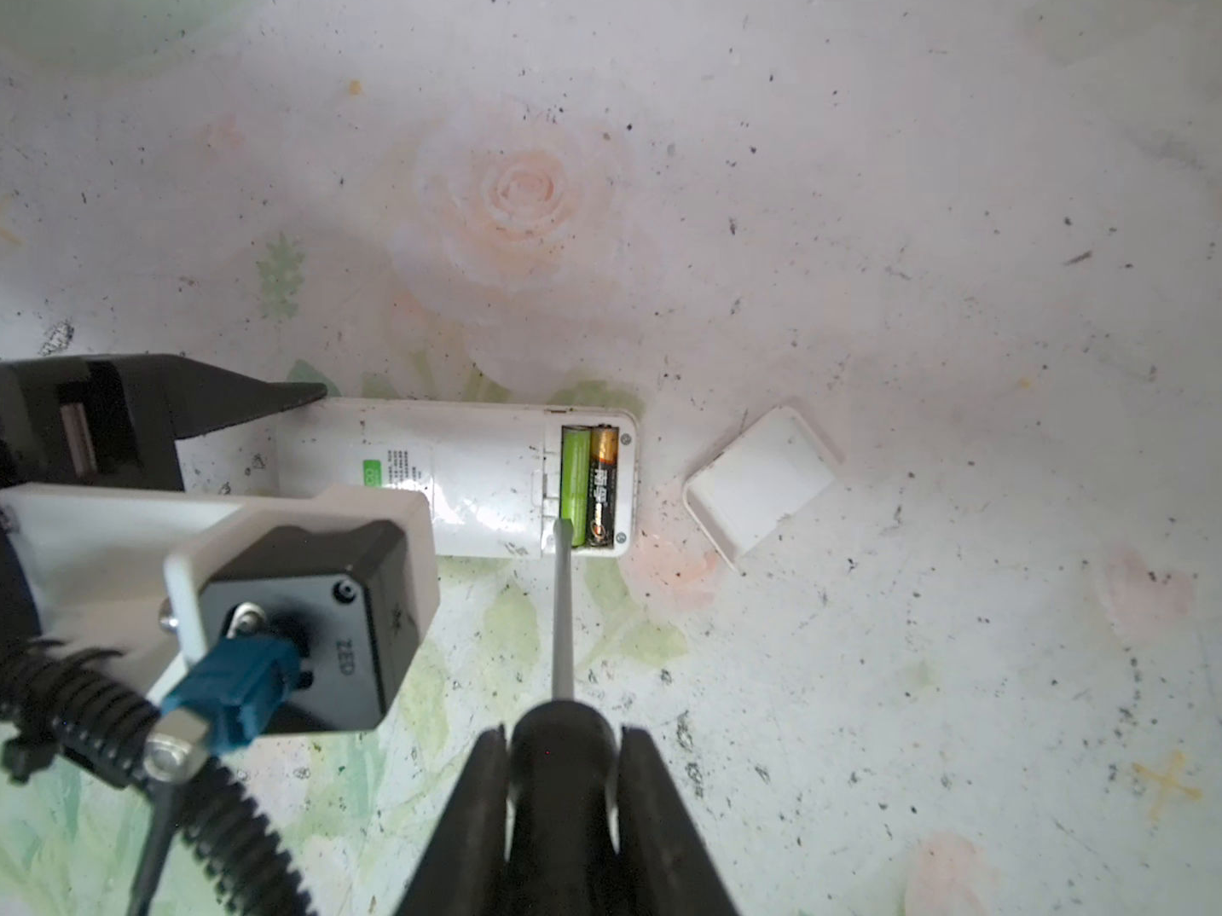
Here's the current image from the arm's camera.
The distance from the camera to the cover is 9 inches.
The depth of the black battery is 8 inches.
From the look of it, the table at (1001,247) is 9 inches from the camera.
From the black battery at (602,484) to the table it is 7 inches.
The real-world length of the cover comes to approximately 2 inches.
